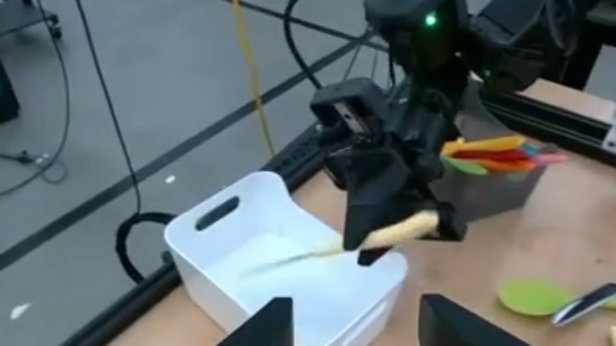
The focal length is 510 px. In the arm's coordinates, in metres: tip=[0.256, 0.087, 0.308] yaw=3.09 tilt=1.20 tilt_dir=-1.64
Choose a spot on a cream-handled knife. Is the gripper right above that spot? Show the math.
Cream-handled knife: pixel (383, 231)
Spot straight below the gripper: below the picture
Offset right in the picture ~ 0.056 m
Offset up in the picture ~ 0.219 m
Picture right, in the arm's axes = (cos(yaw), sin(yaw)) = (cos(3.09), sin(3.09)) = (-0.999, 0.052)
Picture up, in the arm's axes = (-sin(yaw), cos(yaw)) = (-0.052, -0.999)
Move = offset right * picture right + offset up * picture up = 0.056 * (-0.999, 0.052) + 0.219 * (-0.052, -0.999) = (-0.067, -0.216) m
New position = tip + move = (0.256, 0.087) + (-0.067, -0.216) = (0.189, -0.129) m
Distance to move = sqrt((-0.067)**2 + (-0.216)**2) = 0.226 m
Lined up (within 0.02 m)? 0.226 >= 0.02, so no
